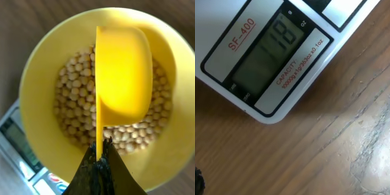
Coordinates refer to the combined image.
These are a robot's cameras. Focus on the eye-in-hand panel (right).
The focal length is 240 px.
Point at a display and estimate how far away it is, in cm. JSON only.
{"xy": [265, 50], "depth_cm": 15.1}
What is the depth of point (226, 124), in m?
0.18
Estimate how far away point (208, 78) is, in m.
0.15
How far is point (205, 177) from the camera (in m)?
0.18
